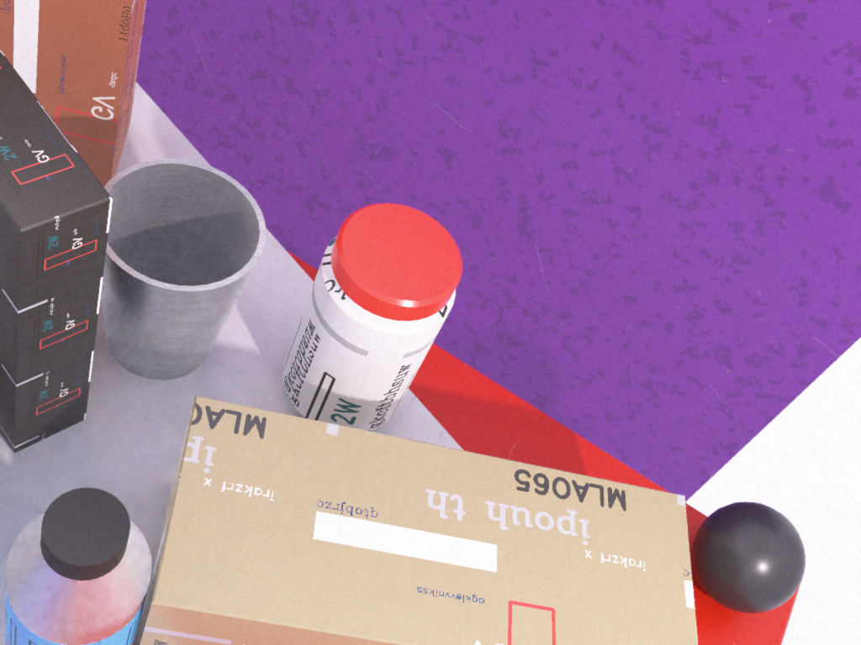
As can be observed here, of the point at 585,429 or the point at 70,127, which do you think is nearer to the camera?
the point at 70,127

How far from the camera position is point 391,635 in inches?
17.77

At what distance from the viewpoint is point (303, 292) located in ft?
2.092

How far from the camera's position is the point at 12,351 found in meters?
0.471

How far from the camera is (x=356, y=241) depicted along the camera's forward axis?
51.3 centimetres

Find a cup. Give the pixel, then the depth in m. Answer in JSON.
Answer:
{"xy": [178, 247], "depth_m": 0.580}

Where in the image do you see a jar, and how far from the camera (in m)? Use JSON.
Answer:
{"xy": [372, 316], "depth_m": 0.512}

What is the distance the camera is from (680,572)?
1.668 feet

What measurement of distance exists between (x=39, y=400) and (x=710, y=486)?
1254 mm

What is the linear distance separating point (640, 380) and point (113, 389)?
1.737 ft

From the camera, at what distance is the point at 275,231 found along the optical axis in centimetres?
107.2

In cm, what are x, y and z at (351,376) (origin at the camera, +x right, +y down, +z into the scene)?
(-3.8, 2.6, 54.5)

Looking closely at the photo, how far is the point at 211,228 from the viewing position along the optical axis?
0.566 metres

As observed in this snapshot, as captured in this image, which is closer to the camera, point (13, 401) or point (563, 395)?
point (13, 401)

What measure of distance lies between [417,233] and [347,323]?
5.3 cm

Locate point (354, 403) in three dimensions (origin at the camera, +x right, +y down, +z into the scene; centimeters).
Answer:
(-3.7, 4.0, 56.3)

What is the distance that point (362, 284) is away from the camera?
0.501m

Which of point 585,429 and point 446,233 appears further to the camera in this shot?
point 585,429

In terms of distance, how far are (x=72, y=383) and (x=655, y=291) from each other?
0.516 m
